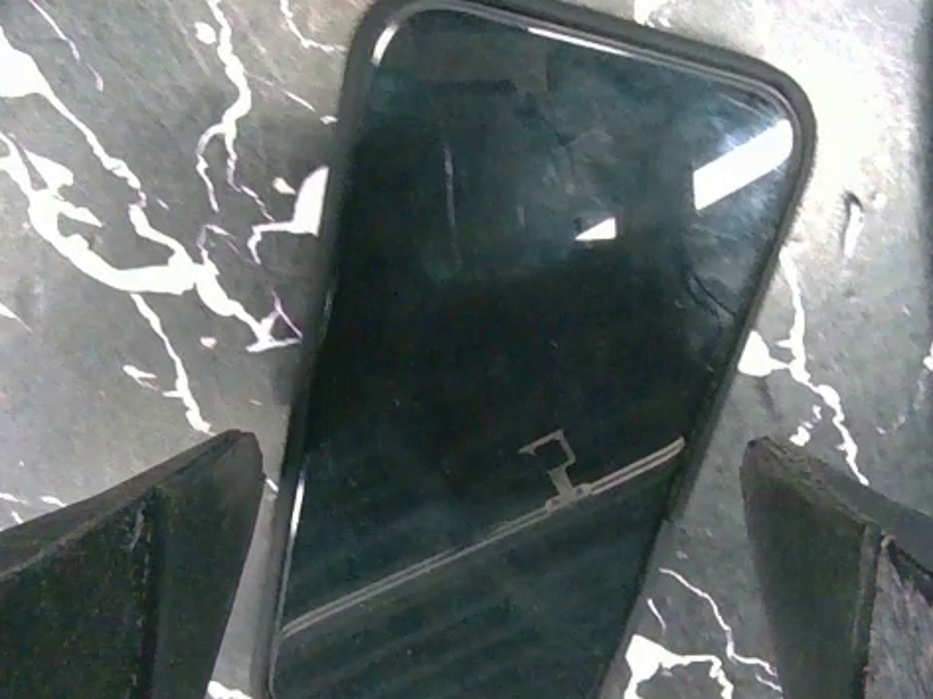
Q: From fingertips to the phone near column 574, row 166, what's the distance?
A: Around 5.1 cm to the phone near column 574, row 166.
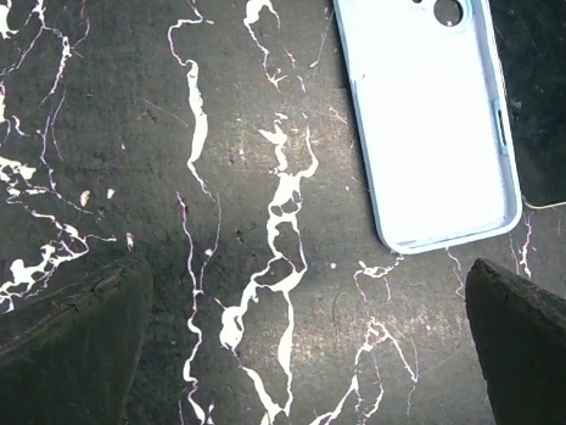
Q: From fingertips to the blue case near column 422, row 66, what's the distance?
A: Around 15.8 cm to the blue case near column 422, row 66.
